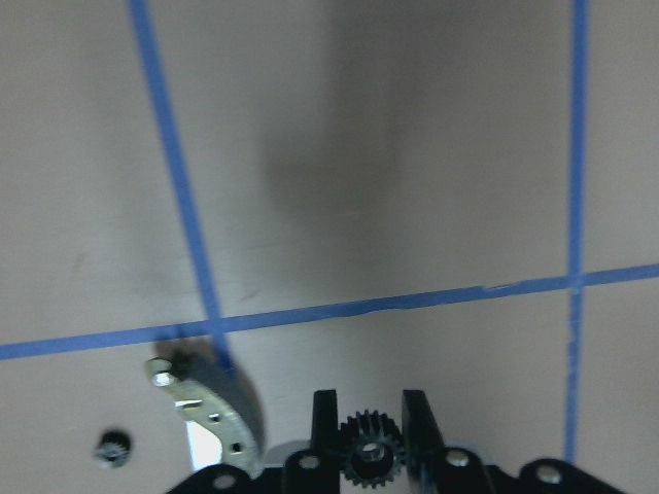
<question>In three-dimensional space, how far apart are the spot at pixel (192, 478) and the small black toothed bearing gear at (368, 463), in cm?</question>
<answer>6.9</answer>
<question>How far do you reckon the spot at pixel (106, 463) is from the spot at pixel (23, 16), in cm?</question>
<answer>26.9</answer>
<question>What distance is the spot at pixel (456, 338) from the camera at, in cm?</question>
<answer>31.6</answer>
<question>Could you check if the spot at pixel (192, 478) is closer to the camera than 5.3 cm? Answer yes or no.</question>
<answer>No</answer>
